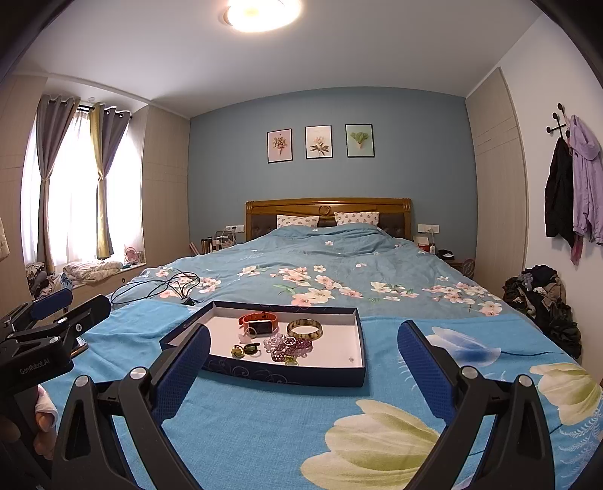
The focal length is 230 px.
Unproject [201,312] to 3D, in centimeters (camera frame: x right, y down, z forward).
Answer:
(-20.0, 10.1, 41.9)

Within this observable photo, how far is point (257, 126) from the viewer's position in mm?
2425

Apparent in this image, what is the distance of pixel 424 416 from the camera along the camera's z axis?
0.604ft

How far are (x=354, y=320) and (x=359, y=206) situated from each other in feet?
6.68

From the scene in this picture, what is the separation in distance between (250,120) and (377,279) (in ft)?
8.17

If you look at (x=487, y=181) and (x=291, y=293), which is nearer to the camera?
(x=291, y=293)

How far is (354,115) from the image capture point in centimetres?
216.3

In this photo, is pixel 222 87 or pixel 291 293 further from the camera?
pixel 222 87

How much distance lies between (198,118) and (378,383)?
352.3cm

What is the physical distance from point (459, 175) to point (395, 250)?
56.01 inches

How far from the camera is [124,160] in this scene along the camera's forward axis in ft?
6.33

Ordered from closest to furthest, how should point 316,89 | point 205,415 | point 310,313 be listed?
point 205,415 → point 310,313 → point 316,89

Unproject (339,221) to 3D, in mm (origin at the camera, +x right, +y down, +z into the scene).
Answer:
(362, -385, 2230)

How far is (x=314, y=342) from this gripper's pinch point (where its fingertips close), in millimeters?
257

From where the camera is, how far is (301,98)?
2243 millimetres

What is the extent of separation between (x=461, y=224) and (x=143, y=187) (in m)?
3.58

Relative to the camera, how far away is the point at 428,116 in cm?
195.3

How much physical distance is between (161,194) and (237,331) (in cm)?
266.1

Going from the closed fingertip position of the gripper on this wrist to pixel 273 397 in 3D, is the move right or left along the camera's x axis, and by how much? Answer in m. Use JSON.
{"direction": "left", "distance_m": 0.036}

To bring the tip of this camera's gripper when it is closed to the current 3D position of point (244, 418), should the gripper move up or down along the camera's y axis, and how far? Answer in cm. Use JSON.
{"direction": "down", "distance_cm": 13.4}

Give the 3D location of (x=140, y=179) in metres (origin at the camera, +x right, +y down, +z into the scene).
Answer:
(-1.804, -0.900, 1.987)

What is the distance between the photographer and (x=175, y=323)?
15.63 inches

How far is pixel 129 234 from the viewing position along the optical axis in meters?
2.15

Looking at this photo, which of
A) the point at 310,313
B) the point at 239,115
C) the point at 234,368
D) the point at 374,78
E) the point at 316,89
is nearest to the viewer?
the point at 234,368

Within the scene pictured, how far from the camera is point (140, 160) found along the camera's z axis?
1.95 metres

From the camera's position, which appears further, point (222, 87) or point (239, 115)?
point (239, 115)

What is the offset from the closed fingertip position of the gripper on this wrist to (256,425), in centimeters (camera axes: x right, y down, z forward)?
(-4.9, 13.6, 6.5)
